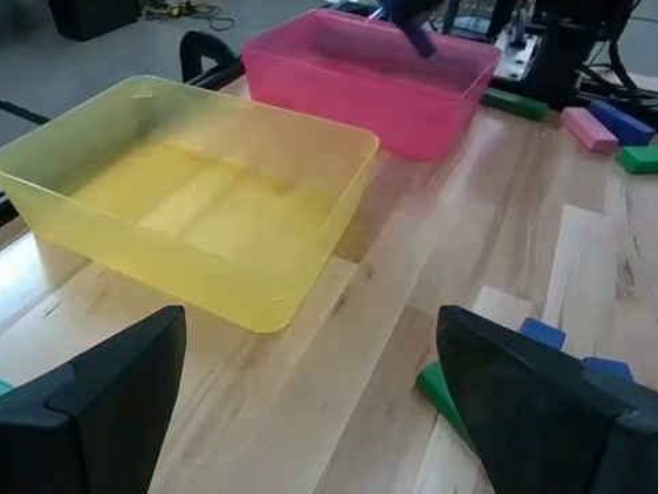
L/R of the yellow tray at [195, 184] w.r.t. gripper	left
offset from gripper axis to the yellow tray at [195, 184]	3.4 inches left, 1.1 inches down
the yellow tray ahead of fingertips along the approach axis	12.5 inches
